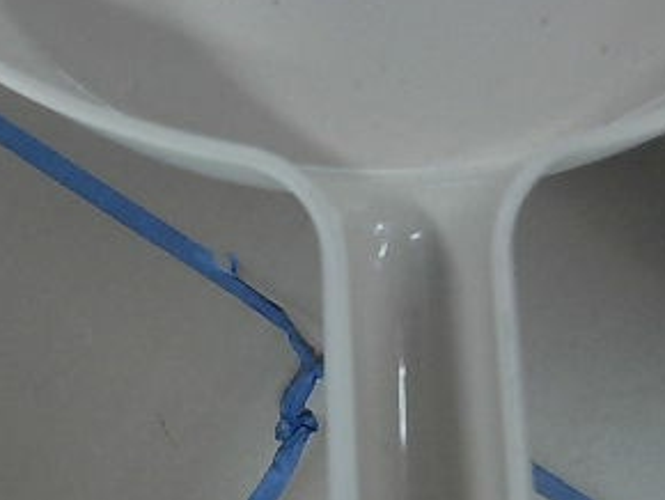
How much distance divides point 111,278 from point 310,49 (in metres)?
0.230

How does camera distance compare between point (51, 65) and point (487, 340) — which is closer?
point (487, 340)

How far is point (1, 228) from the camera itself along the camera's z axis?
1.449 feet

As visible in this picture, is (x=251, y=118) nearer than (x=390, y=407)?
No

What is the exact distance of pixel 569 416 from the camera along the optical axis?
1.419ft

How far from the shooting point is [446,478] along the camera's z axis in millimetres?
160

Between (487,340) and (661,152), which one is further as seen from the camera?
(661,152)

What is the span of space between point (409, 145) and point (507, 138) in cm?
2.1

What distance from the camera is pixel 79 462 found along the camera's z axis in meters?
0.447

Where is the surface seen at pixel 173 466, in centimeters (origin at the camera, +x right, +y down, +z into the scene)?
(-6.7, 9.2, 44.5)

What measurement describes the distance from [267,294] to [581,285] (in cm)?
12.8

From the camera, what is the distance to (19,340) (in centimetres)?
44.5

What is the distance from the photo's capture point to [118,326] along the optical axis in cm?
44.2

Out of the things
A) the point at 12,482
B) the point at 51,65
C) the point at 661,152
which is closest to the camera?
the point at 51,65

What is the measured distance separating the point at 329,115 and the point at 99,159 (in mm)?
227

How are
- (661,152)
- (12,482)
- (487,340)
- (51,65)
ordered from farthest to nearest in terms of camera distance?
(12,482), (661,152), (51,65), (487,340)

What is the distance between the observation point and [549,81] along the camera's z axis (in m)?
0.229

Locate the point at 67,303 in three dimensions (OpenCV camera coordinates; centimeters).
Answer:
(-11.0, 2.2, 44.2)

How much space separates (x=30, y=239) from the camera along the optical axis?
441mm

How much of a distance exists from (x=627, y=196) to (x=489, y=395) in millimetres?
285

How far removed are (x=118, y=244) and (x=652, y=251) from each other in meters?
0.216

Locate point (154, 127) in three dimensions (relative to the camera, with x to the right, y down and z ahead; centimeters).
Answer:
(-2.9, -2.0, 17.5)

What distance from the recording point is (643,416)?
1.412 ft
